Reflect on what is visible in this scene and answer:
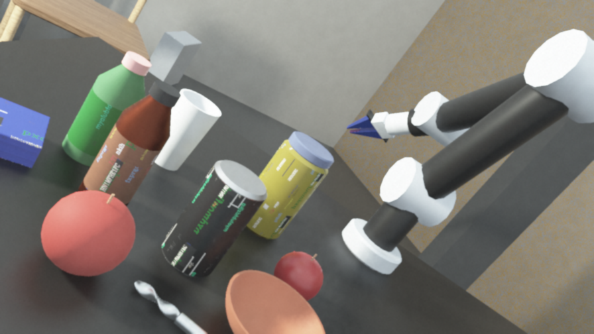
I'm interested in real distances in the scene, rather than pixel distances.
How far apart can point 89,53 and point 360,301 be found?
0.659 meters

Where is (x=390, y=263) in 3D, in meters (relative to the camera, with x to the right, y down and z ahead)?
(0.170, 0.174, 0.824)

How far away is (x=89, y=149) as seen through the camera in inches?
21.40

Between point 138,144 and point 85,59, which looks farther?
point 85,59

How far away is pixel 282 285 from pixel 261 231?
13.6 cm

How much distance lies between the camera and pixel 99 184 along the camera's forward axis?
1.588ft

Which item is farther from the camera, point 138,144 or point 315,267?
point 315,267

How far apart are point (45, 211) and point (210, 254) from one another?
16.7 cm

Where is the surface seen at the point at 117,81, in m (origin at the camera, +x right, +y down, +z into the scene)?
(-0.206, -0.098, 0.522)

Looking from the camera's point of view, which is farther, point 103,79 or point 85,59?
point 85,59

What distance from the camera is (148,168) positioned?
1.629 feet

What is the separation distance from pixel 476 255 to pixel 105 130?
138.2 centimetres

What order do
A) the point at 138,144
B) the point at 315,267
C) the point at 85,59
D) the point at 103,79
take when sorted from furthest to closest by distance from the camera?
the point at 85,59, the point at 315,267, the point at 103,79, the point at 138,144

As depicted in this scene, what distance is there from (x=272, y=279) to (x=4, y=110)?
1.142ft

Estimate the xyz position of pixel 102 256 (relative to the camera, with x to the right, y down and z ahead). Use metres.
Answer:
(-0.163, 0.075, 0.382)

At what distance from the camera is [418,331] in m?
0.735

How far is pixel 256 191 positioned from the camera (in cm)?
47.6

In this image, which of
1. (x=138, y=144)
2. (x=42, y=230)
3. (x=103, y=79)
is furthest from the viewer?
(x=103, y=79)

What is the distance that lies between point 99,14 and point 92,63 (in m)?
0.993

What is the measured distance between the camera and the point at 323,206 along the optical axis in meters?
0.942

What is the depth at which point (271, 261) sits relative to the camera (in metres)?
0.633

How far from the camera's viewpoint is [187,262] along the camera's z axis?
1.597ft

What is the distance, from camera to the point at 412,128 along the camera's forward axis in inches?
42.98
